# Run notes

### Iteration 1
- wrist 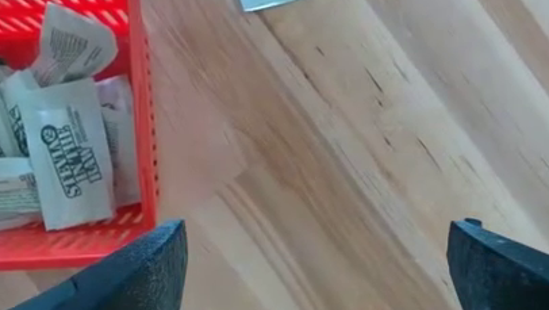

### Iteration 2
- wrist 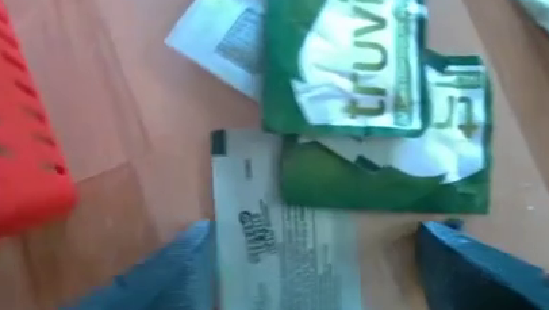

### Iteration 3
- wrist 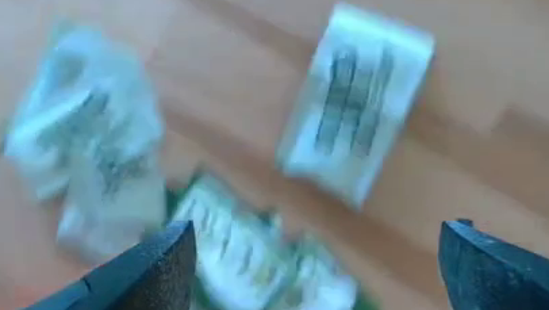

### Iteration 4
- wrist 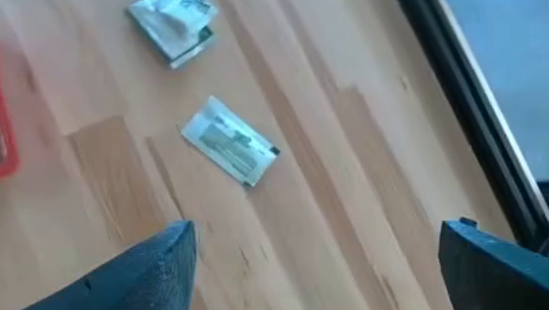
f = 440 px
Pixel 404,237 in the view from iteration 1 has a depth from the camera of 22 cm.
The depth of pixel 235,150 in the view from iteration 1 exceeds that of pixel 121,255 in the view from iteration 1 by 14 cm.
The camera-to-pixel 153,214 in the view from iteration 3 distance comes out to 16 cm.
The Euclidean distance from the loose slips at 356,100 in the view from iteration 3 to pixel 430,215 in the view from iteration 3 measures 5 cm.
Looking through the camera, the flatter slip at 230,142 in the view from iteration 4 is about 31 cm away.
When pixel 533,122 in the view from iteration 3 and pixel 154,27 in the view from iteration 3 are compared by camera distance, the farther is pixel 154,27 in the view from iteration 3.
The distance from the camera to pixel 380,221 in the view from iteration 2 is 10 cm.
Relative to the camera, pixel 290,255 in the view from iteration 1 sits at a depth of 22 cm.
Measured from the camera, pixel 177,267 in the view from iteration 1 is 10 cm away.
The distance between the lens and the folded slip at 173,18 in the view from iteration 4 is 31 cm.
